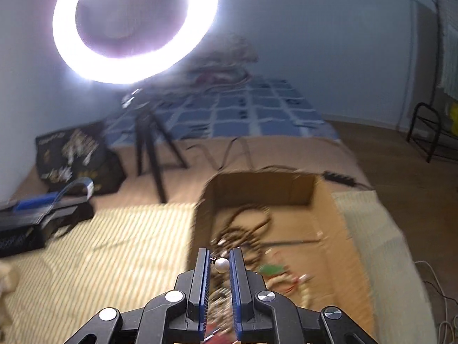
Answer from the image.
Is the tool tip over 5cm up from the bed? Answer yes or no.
yes
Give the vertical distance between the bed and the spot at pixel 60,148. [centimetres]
11.2
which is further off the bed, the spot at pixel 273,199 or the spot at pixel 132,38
spot at pixel 132,38
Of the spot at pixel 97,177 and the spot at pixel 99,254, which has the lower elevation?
spot at pixel 99,254
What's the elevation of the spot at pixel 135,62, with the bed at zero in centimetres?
23.7
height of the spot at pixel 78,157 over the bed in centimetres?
8.7
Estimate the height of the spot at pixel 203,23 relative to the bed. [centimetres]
28.2
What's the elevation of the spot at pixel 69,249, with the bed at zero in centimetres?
0.0
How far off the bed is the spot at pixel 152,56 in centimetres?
24.1
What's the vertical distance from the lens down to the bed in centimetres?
23.9
